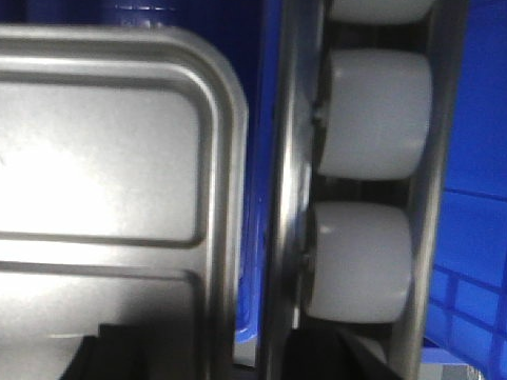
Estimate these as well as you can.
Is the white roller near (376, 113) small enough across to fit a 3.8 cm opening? Yes.
